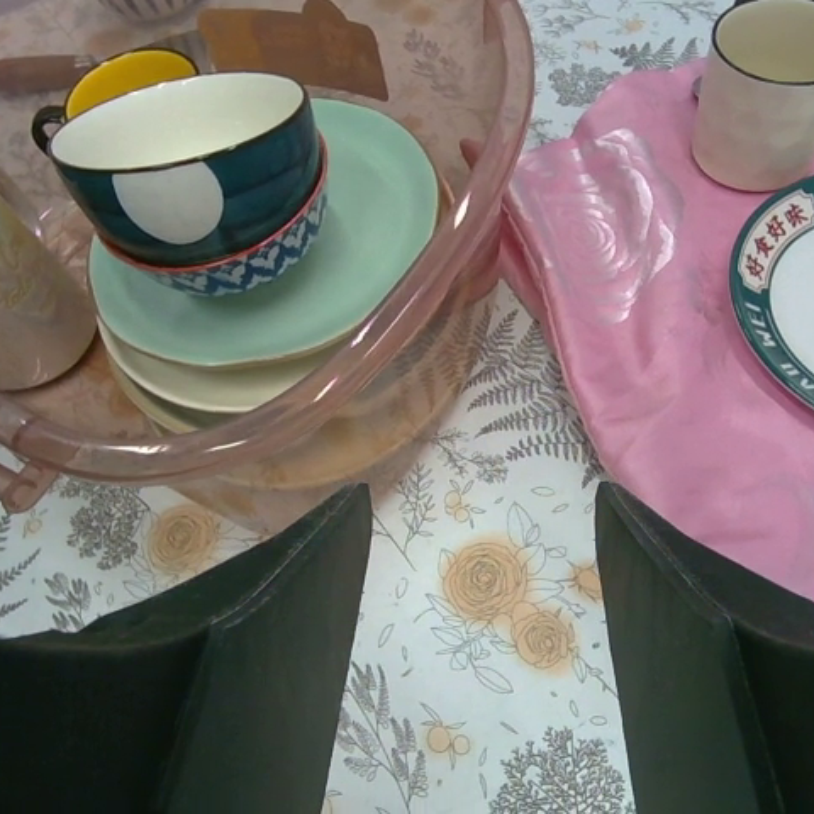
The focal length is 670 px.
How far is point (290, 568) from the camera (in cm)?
9.4
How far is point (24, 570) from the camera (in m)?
0.367
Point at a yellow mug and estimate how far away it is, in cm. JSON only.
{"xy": [131, 72], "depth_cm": 43.7}
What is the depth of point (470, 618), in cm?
33.5
